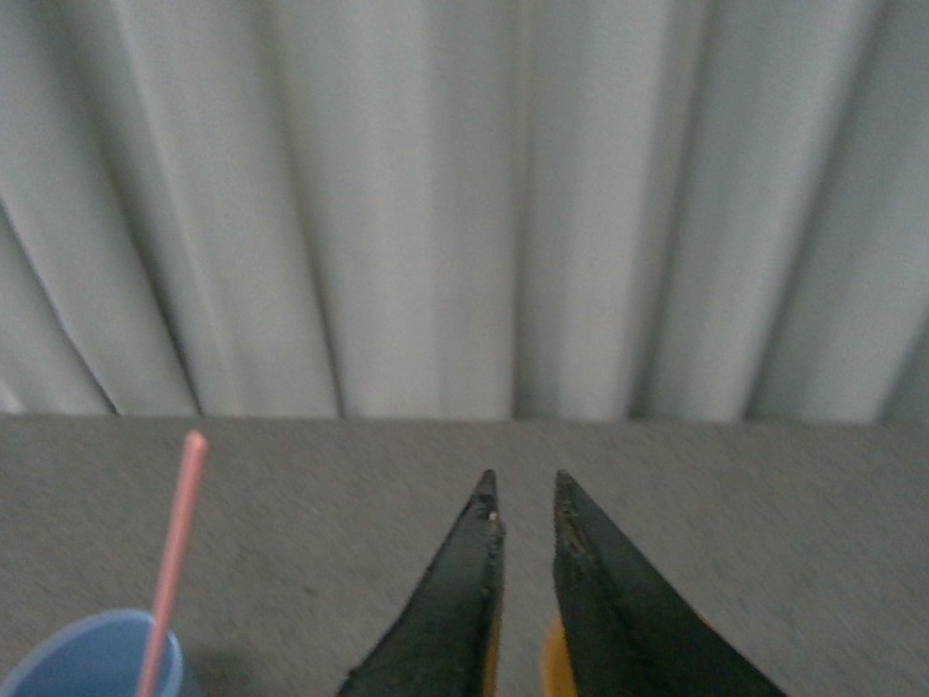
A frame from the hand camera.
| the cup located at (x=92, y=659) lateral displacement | Left by 19 centimetres |
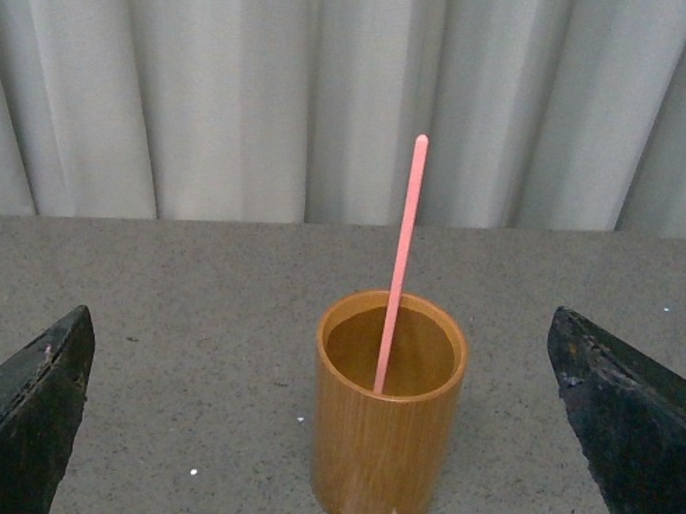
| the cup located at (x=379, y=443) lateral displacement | Right by 5 centimetres |
